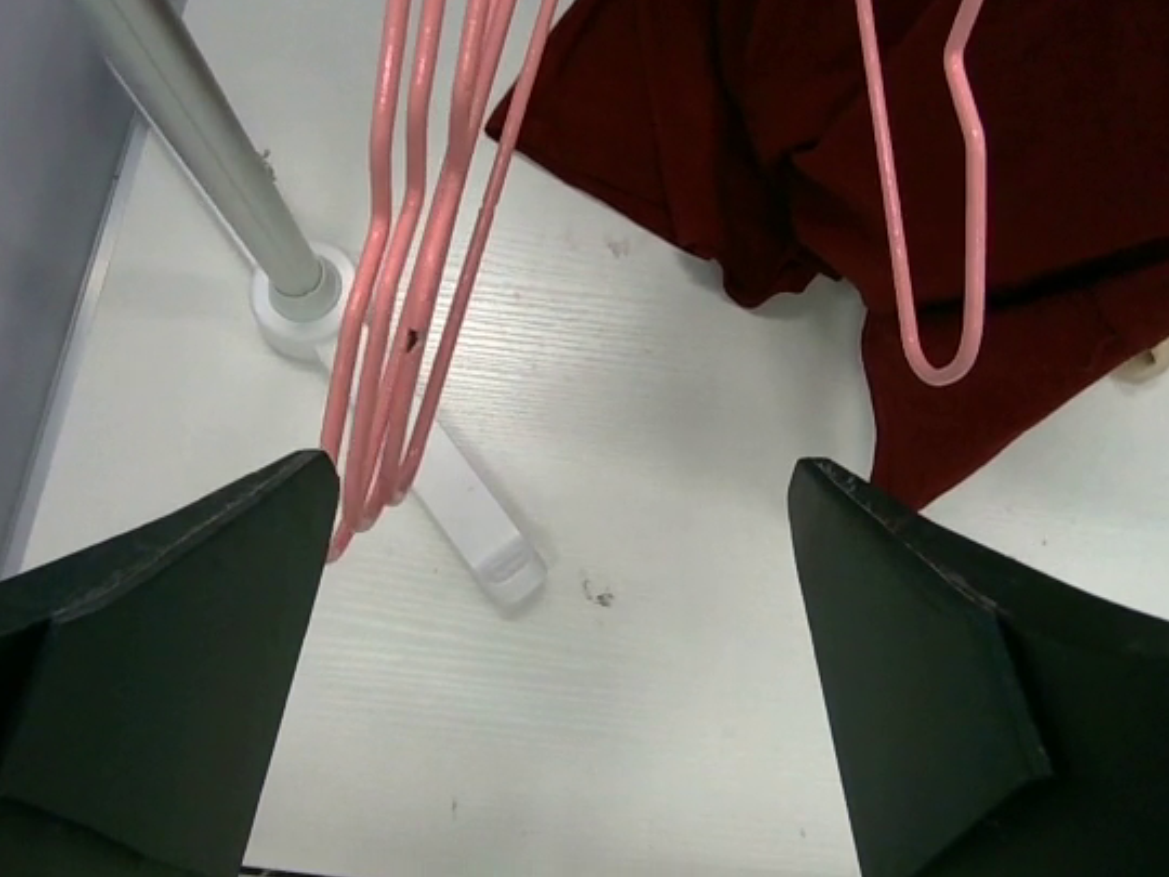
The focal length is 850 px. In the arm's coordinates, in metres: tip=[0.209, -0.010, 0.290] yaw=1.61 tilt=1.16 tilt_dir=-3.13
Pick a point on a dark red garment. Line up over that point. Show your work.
Dark red garment: at (700, 100)
Spot straight below the gripper: (542, 560)
Offset right in the image ~ 0.083 m
Offset up in the image ~ 0.254 m
Image right, in the arm's axes = (cos(yaw), sin(yaw)) = (cos(1.61), sin(1.61)) = (-0.039, 0.999)
Image up, in the arm's axes = (-sin(yaw), cos(yaw)) = (-0.999, -0.039)
Move = offset right * image right + offset up * image up = 0.083 * (-0.039, 0.999) + 0.254 * (-0.999, -0.039) = (-0.257, 0.073) m
New position = tip + move = (0.209, -0.010) + (-0.257, 0.073) = (-0.048, 0.063) m
Length of the move = sqrt((-0.257)**2 + 0.073**2) = 0.267 m
Lined up to begin with (within 0.02 m)? 0.267 >= 0.02, so no
